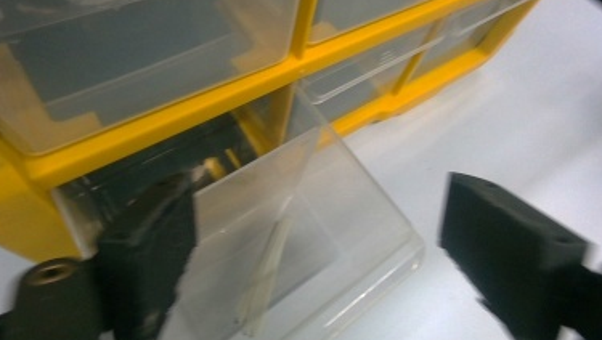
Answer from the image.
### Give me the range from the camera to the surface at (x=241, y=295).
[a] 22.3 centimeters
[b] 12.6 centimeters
[a] 22.3 centimeters

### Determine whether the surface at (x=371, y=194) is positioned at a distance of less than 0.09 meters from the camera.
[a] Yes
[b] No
[b] No

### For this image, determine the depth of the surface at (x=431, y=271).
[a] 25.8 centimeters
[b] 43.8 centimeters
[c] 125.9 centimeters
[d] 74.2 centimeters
[a] 25.8 centimeters

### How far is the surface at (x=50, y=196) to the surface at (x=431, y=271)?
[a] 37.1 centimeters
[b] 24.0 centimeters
[b] 24.0 centimeters

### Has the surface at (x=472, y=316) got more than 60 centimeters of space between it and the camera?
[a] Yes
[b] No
[b] No

